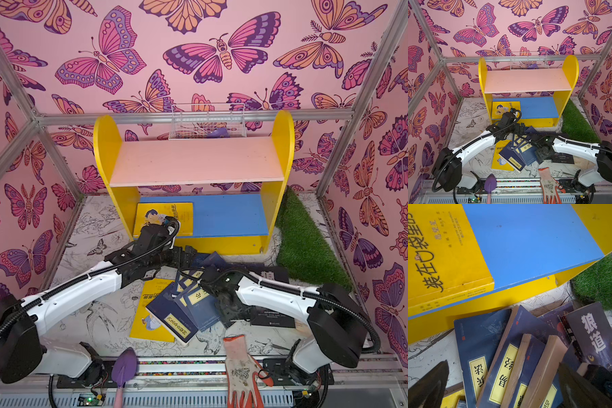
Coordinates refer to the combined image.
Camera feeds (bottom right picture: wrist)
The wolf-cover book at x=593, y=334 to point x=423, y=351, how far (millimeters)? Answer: Approx. 403 mm.
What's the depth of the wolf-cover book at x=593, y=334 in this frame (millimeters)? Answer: Approx. 321 mm.
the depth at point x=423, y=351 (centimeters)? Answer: Approx. 21.1 cm.
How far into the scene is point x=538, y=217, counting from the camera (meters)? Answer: Approx. 0.219 m.
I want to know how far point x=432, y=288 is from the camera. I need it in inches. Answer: Approx. 3.9 in.
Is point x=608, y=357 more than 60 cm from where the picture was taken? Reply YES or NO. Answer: NO.
